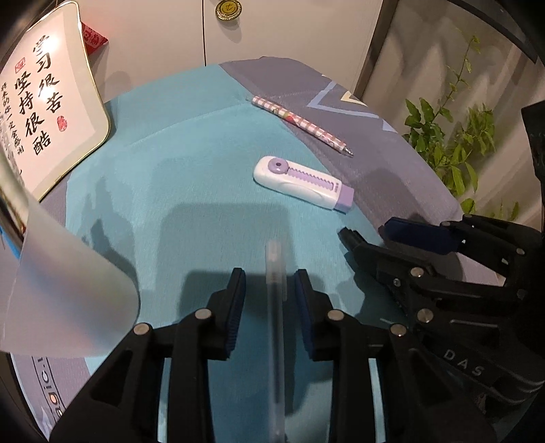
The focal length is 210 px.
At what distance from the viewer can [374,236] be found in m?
0.151

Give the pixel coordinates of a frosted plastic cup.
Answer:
(57, 290)

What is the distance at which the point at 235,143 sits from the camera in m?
0.184

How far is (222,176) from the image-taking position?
0.164m

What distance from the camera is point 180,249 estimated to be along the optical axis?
0.433ft

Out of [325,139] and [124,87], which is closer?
[325,139]

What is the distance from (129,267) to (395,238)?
19.6 centimetres

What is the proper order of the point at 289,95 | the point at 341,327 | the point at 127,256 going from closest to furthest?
the point at 341,327
the point at 127,256
the point at 289,95

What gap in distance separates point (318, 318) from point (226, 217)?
96 millimetres

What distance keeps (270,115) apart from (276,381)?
0.241 m

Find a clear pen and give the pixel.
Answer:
(276, 306)

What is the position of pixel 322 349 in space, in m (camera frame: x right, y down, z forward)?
(0.018, 0.047, 0.066)

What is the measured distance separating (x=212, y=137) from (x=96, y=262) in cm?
15.4

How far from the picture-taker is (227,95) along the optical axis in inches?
9.02

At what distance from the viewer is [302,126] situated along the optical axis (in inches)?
7.86

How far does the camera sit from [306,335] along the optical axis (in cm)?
7.9

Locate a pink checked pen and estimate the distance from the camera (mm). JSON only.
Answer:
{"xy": [300, 121], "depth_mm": 198}

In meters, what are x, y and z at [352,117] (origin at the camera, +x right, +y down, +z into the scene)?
(0.101, -0.135, 0.231)

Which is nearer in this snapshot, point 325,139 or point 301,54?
point 325,139

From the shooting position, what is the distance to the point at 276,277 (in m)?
0.129
